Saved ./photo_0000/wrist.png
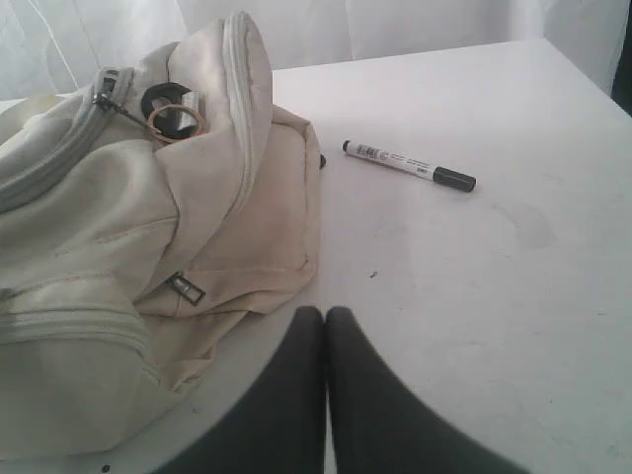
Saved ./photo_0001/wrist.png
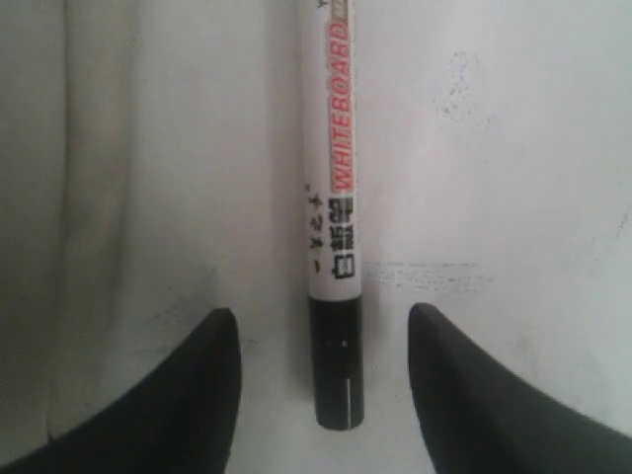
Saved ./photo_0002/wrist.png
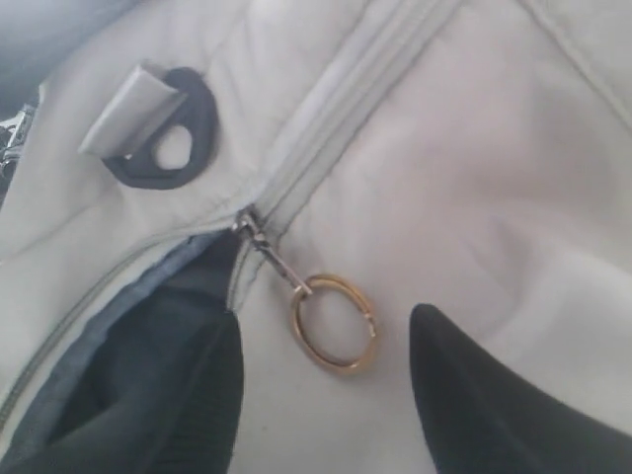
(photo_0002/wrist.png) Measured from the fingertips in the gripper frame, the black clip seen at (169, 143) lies 1.9 in to the left, 1.6 in up and 2.4 in forward.
